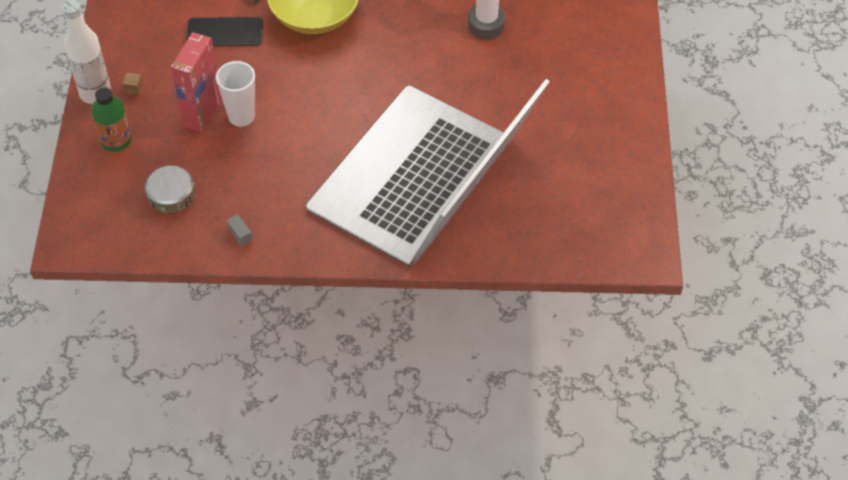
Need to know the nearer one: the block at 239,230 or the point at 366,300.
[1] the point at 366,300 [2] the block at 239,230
2

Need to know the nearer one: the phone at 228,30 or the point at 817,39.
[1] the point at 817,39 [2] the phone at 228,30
2

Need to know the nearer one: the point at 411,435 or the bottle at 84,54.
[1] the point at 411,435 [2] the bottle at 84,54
2

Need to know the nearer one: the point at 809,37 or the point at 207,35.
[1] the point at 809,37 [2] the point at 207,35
2

